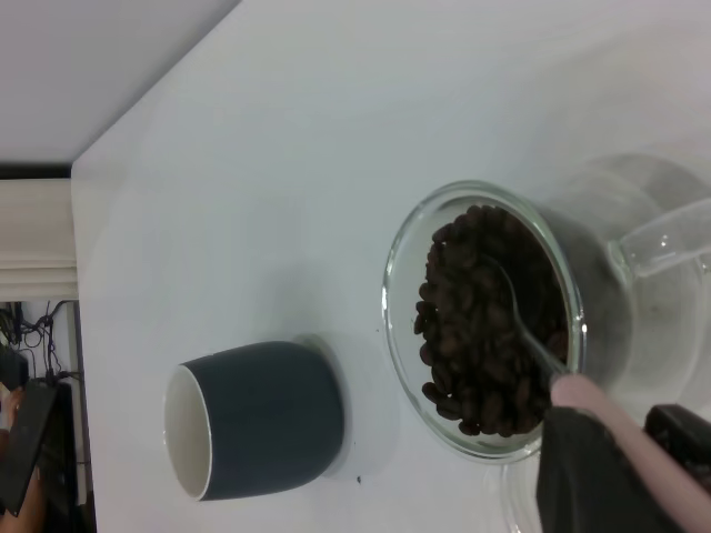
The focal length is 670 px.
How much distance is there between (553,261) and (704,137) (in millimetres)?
88

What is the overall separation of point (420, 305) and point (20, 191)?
2.853 ft

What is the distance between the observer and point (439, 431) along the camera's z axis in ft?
0.756

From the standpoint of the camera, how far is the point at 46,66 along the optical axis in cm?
62.7

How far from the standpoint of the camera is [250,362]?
0.404 m

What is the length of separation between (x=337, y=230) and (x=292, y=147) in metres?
0.076

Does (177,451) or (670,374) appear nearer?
(670,374)

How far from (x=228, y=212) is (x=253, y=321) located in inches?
3.69

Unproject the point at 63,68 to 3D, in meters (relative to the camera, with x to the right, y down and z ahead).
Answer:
(-0.266, -0.191, 0.634)

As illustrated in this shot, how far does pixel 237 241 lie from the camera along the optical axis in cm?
53.4

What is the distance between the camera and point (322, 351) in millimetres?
437

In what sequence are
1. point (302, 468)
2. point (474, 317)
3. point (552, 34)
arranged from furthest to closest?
1. point (302, 468)
2. point (552, 34)
3. point (474, 317)

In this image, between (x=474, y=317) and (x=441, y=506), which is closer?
(x=474, y=317)

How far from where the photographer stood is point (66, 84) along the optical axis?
2.213 feet

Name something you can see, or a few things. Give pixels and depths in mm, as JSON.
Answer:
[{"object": "grey cup", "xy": [260, 415], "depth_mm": 383}, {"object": "coffee beans", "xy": [478, 344], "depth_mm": 224}]

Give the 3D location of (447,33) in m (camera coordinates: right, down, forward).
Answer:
(0.047, -0.116, 0.330)

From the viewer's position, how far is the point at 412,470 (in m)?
0.368

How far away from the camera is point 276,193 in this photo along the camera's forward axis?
1.565ft
